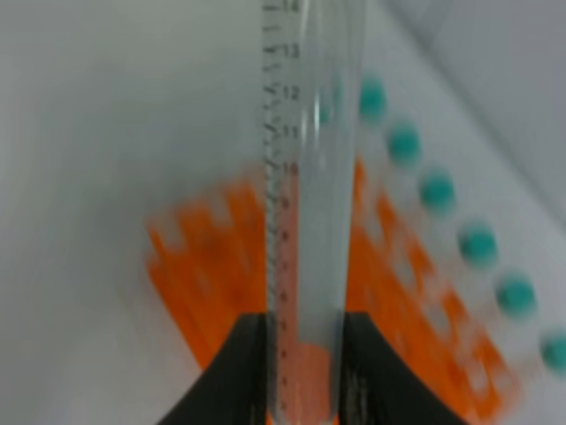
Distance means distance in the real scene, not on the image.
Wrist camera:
A straight line from point [175, 277] to point [410, 34] would be 0.351 m long.
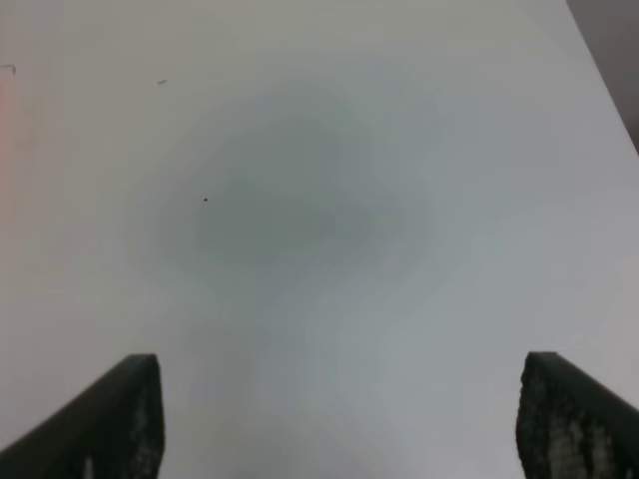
A straight line from point [370, 173] to point [496, 273] would be 0.114 m long.
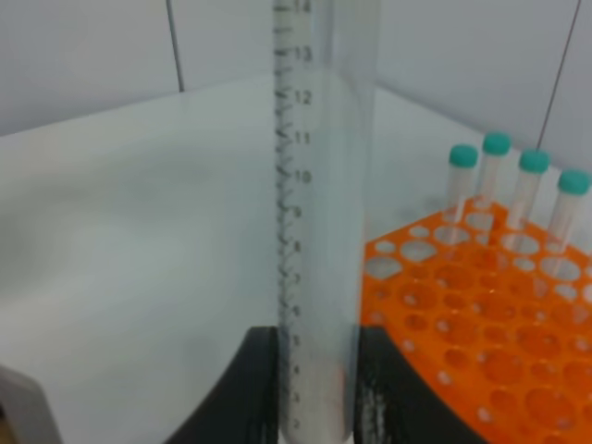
A straight line from point [175, 176] to point [112, 402] would be 0.561 m long.
